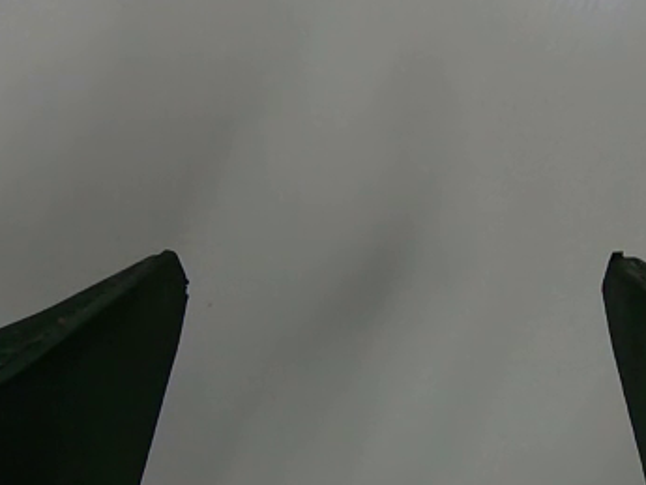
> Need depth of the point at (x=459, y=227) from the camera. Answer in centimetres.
28.6 cm
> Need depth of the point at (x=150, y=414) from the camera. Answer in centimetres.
14.1 cm
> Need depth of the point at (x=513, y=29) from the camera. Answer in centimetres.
25.5 cm
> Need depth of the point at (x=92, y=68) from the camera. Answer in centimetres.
24.8 cm
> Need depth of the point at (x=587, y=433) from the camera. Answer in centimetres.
33.9 cm
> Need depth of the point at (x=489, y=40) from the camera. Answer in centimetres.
25.6 cm
